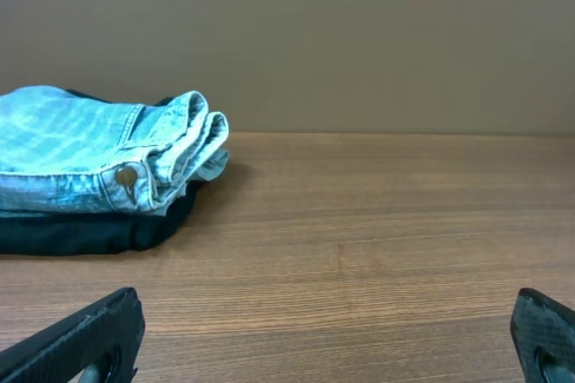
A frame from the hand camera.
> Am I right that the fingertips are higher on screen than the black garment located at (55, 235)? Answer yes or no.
No.
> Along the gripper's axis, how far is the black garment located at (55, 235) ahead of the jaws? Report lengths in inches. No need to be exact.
The black garment located at (55, 235): 8in.
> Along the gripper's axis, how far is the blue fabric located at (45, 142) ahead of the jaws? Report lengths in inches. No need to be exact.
The blue fabric located at (45, 142): 12in.
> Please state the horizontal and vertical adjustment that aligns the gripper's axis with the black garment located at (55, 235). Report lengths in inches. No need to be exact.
It's 9in left and 5in down in the gripper's frame.
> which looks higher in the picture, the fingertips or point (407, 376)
The fingertips are higher in the picture.
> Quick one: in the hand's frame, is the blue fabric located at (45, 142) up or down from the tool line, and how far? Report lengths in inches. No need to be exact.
For the arm to point straight at the blue fabric located at (45, 142), its up/down shift in the end effector's frame is 3in down.
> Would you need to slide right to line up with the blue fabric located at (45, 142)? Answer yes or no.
No.
